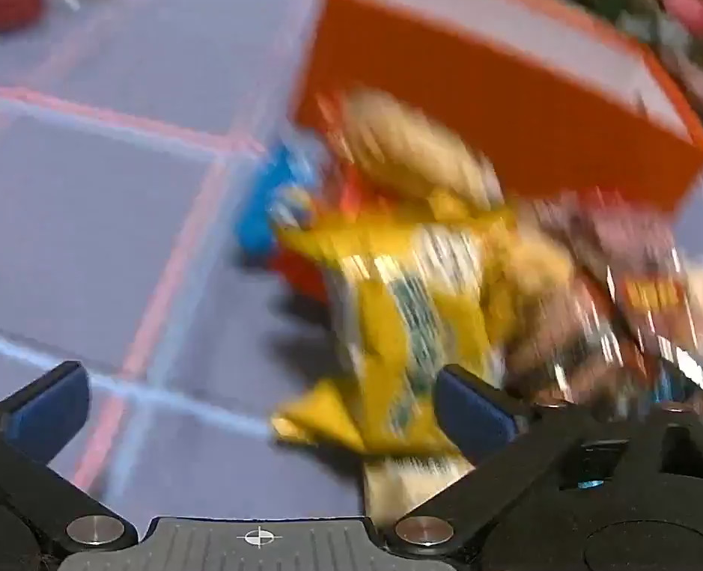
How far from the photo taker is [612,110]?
0.314 metres

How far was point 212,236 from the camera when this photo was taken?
275 millimetres

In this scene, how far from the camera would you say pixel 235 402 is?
0.222m

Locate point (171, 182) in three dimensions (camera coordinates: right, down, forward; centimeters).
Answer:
(-9.9, -5.7, 29.2)

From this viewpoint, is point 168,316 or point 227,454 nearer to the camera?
point 227,454

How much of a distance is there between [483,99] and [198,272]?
192 millimetres

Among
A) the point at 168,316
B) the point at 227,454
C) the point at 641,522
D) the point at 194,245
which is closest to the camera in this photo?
the point at 641,522

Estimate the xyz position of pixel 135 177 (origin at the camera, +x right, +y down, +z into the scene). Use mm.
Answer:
(-118, -59, 287)

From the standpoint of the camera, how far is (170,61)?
0.367m

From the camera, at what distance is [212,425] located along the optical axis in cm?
21.3

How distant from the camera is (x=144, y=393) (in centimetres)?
21.2

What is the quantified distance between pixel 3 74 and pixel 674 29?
5.303 ft

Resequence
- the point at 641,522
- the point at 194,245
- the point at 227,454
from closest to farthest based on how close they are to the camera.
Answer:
the point at 641,522
the point at 227,454
the point at 194,245

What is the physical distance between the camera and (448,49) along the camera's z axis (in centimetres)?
28.8

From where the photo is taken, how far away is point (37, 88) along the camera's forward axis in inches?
12.27

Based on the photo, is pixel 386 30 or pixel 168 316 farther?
pixel 386 30

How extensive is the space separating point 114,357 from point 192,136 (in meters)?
0.159

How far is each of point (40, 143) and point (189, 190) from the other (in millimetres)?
99

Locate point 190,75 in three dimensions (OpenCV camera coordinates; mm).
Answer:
(-111, -148, 361)

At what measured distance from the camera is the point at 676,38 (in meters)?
1.264

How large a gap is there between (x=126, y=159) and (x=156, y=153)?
18 mm

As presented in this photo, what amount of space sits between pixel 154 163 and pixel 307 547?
0.277m

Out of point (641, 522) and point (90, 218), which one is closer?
point (641, 522)
